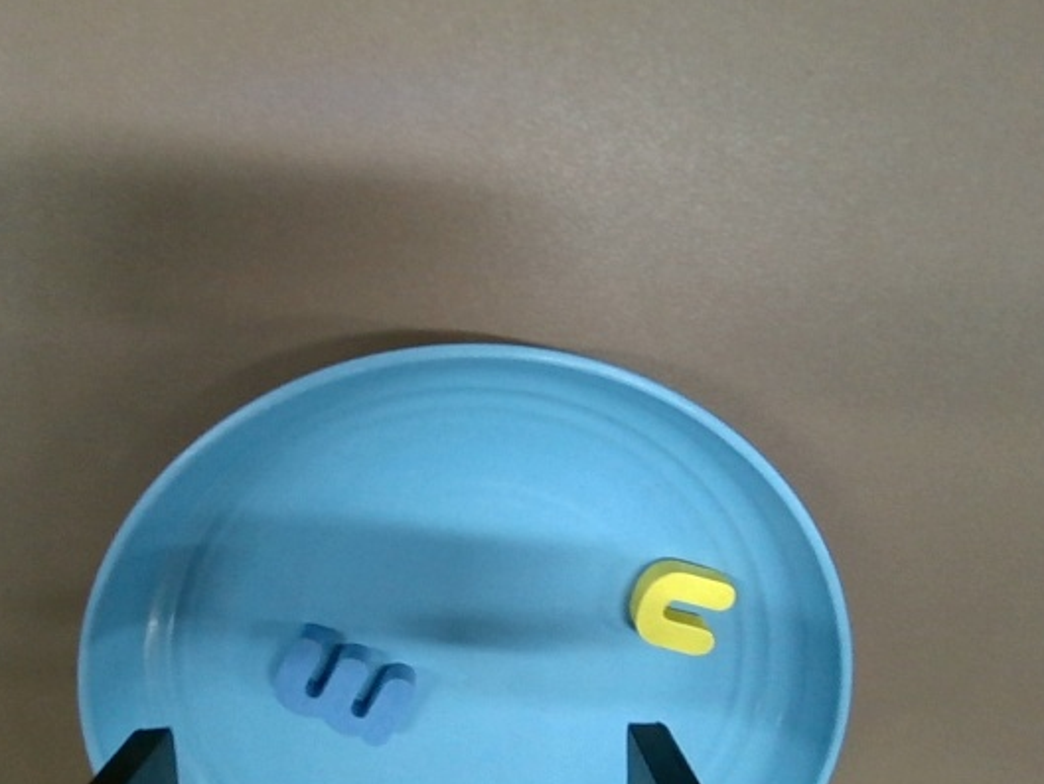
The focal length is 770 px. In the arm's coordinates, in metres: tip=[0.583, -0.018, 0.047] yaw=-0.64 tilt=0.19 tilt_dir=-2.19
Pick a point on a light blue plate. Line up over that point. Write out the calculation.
Light blue plate: at (460, 508)
Going straight down, the gripper lands at: (412, 623)
Gap right in the image ~ 0.014 m
Gap up in the image ~ 0.034 m
Image right, in the arm's axes = (cos(yaw), sin(yaw)) = (cos(-0.64), sin(-0.64)) = (0.802, -0.597)
Image up, in the arm's axes = (-sin(yaw), cos(yaw)) = (0.597, 0.802)
Move = gap right * image right + gap up * image up = 0.014 * (0.802, -0.597) + 0.034 * (0.597, 0.802) = (0.032, 0.019) m
New position = tip + move = (0.583, -0.018) + (0.032, 0.019) = (0.615, 0.001) m
Distance to move = sqrt(0.032**2 + 0.019**2) = 0.037 m
Lined up already (within 0.02 m)? 0.037 >= 0.02, so no
